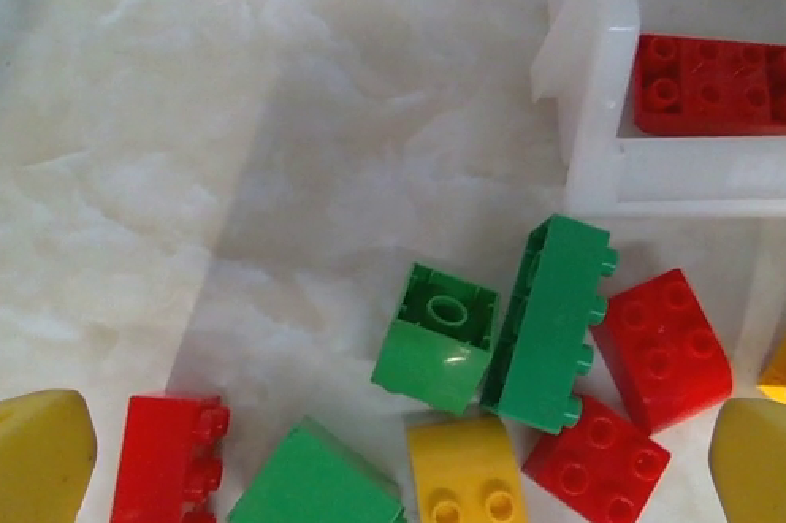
For the yellow brick at (473,512) to line up with the gripper, a person would need to move it in this view to the left.
Answer: to be horizontally centred in the photo, the green brick at (542,354) moves left.
Along the image's vertical axis, the green lego at (433,360) is displaced from the yellow brick at (473,512) in this direction: up.
